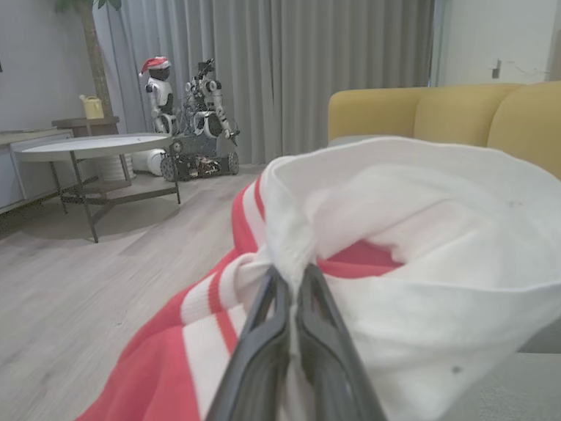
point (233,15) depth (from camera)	3.522 meters.
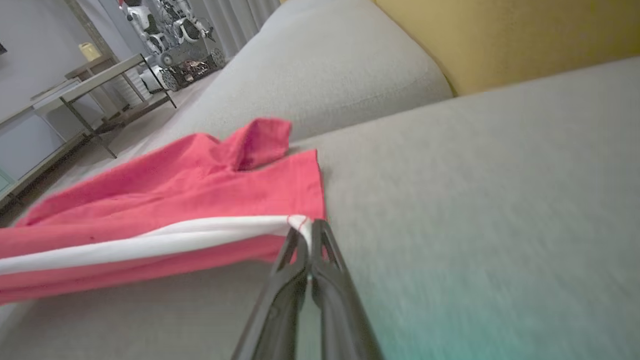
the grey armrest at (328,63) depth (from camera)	0.517 meters.
